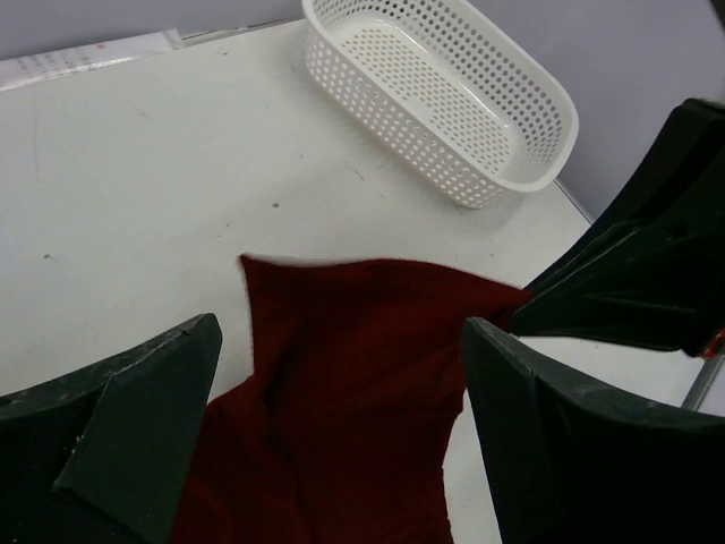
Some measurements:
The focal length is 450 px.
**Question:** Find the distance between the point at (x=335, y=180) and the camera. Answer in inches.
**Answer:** 19.9 in

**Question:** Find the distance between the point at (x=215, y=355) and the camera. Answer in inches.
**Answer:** 5.9 in

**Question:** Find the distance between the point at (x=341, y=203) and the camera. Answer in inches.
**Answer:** 19.5 in

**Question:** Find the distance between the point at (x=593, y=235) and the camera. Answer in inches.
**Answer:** 8.1 in

